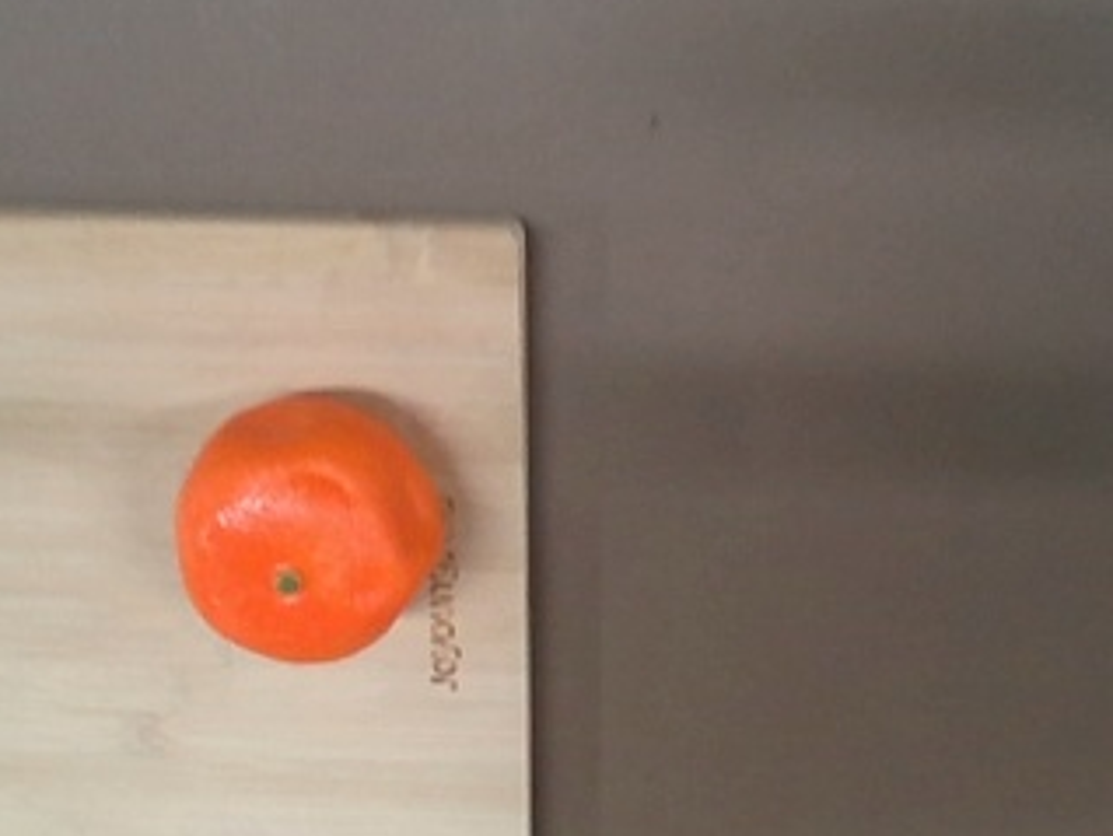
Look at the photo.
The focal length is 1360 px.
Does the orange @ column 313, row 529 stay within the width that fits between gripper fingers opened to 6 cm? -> No.
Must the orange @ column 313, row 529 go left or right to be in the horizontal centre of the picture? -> Right.
